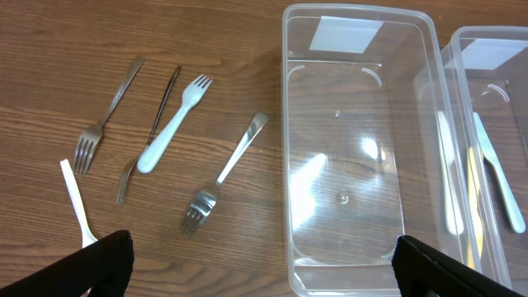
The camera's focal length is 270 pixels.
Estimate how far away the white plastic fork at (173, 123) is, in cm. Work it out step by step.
Actual span ≈ 15.8 cm
Edge pixels: (141, 172), (205, 76)
Span in the image = sqrt((205 - 141)^2 + (172 - 76)^2) = 115 px
Distance from the camera = focal length * actual span / span in the image = 270 * 15.8 / 115 = 37.1 cm
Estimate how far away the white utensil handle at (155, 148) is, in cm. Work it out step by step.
Actual span ≈ 10.2 cm
Edge pixels: (141, 172), (182, 106)
Span in the image = sqrt((182 - 141)^2 + (172 - 106)^2) = 78 px
Distance from the camera = focal length * actual span / span in the image = 270 * 10.2 / 78 = 35.3 cm
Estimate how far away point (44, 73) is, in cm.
36.8
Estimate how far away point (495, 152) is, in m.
0.383
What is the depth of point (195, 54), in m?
0.395
